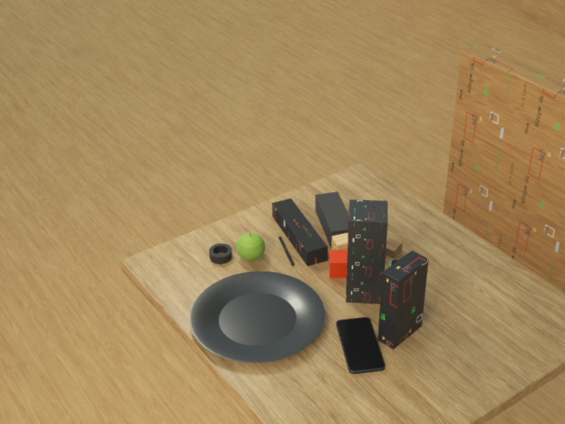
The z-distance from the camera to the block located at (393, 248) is 1.80m.
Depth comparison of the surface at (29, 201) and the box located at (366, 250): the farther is the surface at (29, 201).
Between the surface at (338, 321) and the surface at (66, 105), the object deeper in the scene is the surface at (66, 105).
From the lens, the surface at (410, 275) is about 1.51m away.
